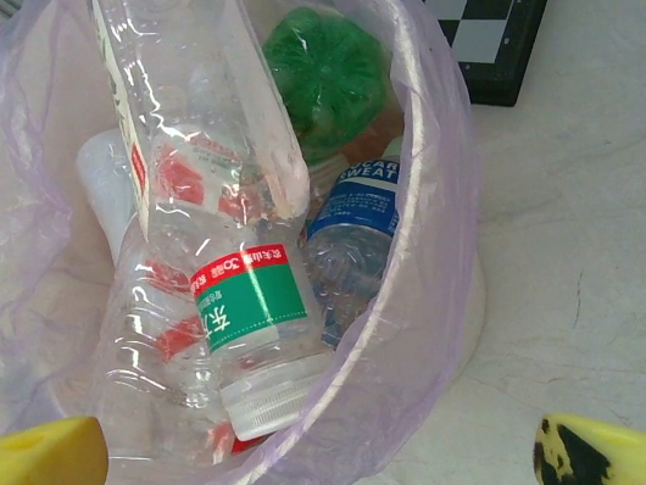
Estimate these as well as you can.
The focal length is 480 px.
Prompt: Depth comparison between the pale-pink bin at (421, 199) and the point at (93, 288): which is farther? Use a full sentence.
Response: Comparing how far the pale-pink bin at (421, 199) and the point at (93, 288) are from the camera, the farther is the point at (93, 288).

Prompt: Depth comparison between the green-and-red label at (250, 301) and the point at (83, 54): which is farther? Use a full sentence.
Response: Comparing how far the green-and-red label at (250, 301) and the point at (83, 54) are from the camera, the farther is the point at (83, 54).

Prompt: Depth comparison between the point at (533, 255) and the point at (109, 227): which is farther? Use a full sentence.
Response: Comparing how far the point at (533, 255) and the point at (109, 227) are from the camera, the farther is the point at (533, 255).

Prompt: does the point at (556, 62) sit further than 7.2 inches away from the lens
Write 1 for yes and 0 for no.
Response: 1

Prompt: The point at (549, 322) is how far from the camera, in inches? Use a full sentence.
Response: Seen from the camera, the point at (549, 322) lies at a depth of 15.0 inches.

Prompt: What depth does the camera see the point at (511, 341) at, in inches? Use a full sentence.
Response: In this image, the depth of the point at (511, 341) is roughly 15.3 inches.

